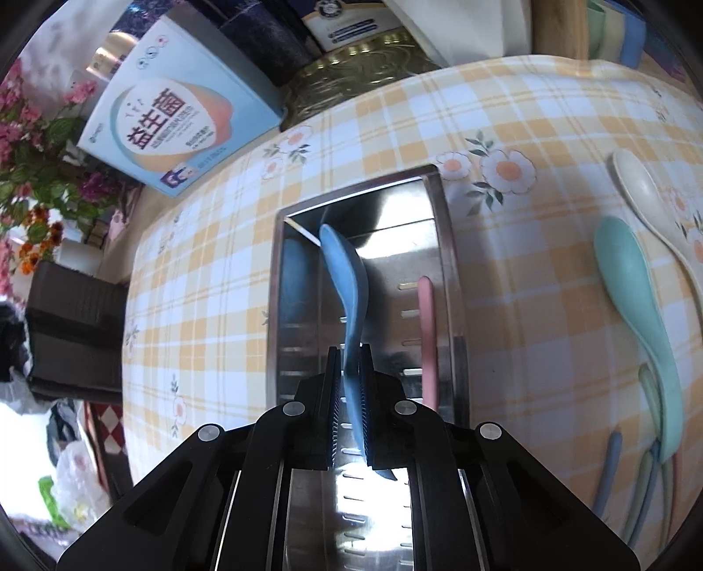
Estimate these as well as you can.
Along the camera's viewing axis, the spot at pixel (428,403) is 0.126 m out.
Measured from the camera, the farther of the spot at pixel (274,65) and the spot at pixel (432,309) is the spot at pixel (274,65).
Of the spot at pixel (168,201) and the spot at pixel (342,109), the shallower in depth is the spot at pixel (342,109).
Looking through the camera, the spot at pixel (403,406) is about 0.077 m away.
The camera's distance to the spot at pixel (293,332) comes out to 0.148 m.
